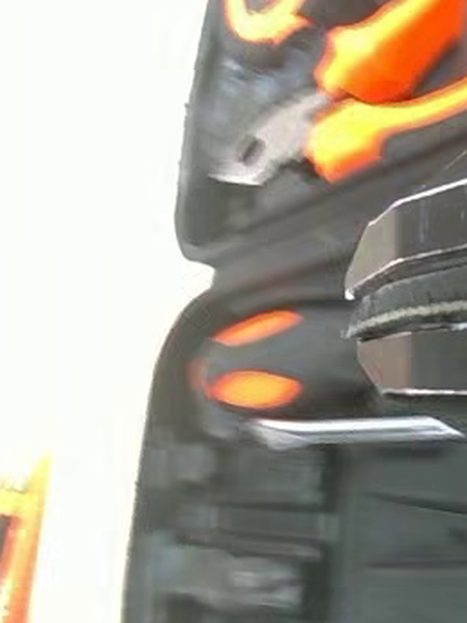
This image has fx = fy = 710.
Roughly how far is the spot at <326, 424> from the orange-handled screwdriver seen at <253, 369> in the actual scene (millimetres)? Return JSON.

{"result_mm": 30}

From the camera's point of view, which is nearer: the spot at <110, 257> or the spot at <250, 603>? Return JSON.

{"result": "spot at <250, 603>"}

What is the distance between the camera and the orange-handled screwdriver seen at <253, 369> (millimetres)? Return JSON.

{"result_mm": 190}

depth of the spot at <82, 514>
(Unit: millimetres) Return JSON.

{"result_mm": 325}

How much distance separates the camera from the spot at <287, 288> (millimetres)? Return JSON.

{"result_mm": 190}

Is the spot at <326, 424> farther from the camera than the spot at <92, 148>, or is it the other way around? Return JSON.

{"result": "spot at <92, 148>"}

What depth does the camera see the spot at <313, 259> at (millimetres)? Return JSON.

{"result_mm": 179}

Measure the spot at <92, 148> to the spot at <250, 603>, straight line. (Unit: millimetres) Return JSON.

{"result_mm": 311}

